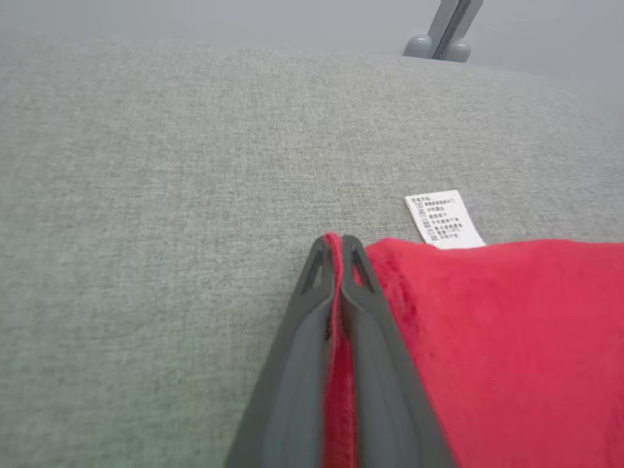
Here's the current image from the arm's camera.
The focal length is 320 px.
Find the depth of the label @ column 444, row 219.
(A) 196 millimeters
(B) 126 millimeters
B

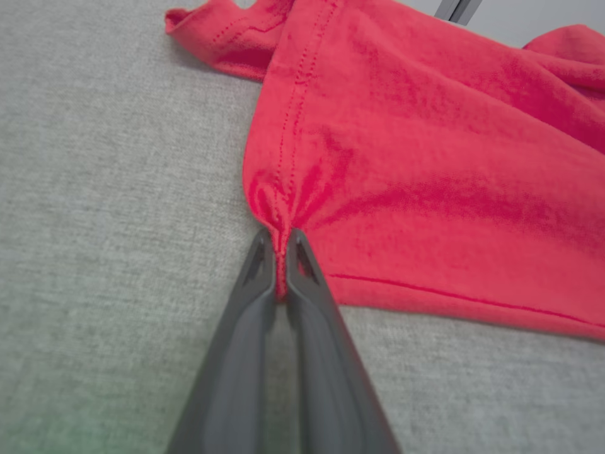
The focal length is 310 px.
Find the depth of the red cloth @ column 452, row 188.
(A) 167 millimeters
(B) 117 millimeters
B

